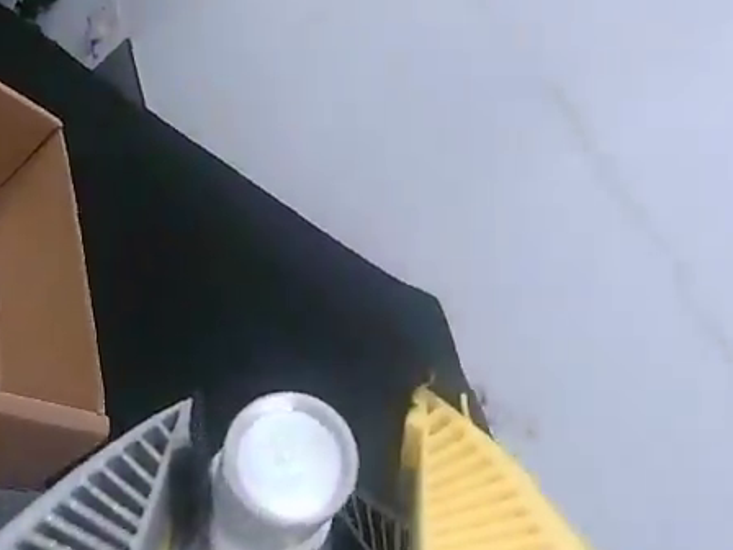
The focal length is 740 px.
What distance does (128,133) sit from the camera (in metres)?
0.498

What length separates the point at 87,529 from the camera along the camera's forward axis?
0.095 meters

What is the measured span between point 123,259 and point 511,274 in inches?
18.07

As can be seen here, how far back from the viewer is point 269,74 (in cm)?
103.1

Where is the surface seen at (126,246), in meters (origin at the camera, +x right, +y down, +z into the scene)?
(-0.139, -0.017, 0.422)

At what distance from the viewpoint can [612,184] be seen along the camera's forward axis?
28.81 inches

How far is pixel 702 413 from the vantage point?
655 mm

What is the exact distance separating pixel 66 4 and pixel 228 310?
1043 mm

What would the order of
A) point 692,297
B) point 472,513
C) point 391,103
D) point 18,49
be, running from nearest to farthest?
point 472,513 → point 18,49 → point 692,297 → point 391,103

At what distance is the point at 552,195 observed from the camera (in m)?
0.766

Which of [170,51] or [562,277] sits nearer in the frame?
[562,277]

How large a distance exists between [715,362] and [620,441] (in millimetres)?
103

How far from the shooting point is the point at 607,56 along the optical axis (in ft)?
2.481

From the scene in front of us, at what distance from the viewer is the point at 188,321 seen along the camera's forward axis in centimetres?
43.0

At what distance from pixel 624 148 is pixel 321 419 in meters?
0.675

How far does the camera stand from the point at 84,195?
1.362 ft

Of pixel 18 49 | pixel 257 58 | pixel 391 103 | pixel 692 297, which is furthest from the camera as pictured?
pixel 257 58

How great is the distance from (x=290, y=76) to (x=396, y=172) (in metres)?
0.243

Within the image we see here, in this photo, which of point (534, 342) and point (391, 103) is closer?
point (534, 342)

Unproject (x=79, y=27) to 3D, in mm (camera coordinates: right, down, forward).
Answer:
(-509, -441, 1296)

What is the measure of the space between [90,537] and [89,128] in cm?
41.6

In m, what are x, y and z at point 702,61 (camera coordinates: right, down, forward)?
(0.294, -0.187, 0.702)
